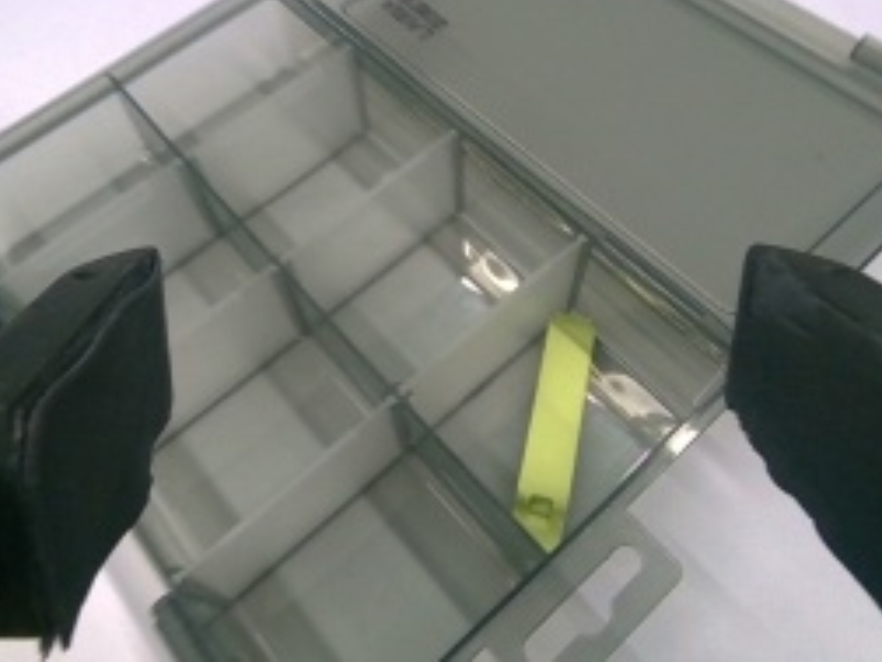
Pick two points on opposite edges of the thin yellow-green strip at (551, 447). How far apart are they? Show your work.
Actual span ≈ 6.3 cm
Endpoints: (534, 538), (577, 314)
Span in pixels = √((577 − 534)² + (538 − 314)²) = 228 px
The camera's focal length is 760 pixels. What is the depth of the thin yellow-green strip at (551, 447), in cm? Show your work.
Distance = focal length × actual span / span in pixels = 760 × 6.3 / 228 = 21.0 cm
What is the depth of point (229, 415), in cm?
22.2
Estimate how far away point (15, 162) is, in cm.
23.8
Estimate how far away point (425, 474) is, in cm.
20.8
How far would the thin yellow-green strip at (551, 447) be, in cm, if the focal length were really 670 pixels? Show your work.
Distance = focal length × actual span / span in pixels = 670 × 6.3 / 228 = 18.5 cm
